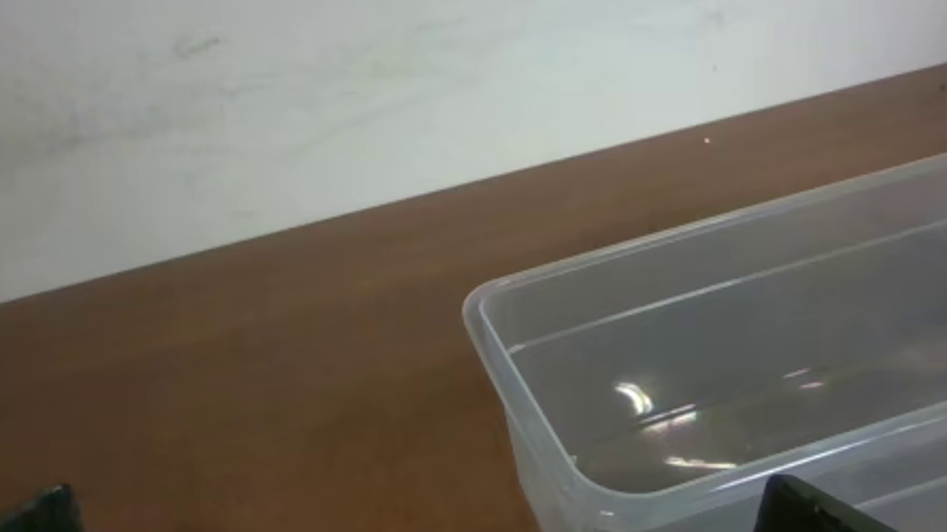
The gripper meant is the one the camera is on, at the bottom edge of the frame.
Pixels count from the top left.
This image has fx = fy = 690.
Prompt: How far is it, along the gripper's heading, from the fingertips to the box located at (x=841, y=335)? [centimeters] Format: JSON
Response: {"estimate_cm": 22.5}

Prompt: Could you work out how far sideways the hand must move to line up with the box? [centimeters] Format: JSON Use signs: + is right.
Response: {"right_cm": 20.9}

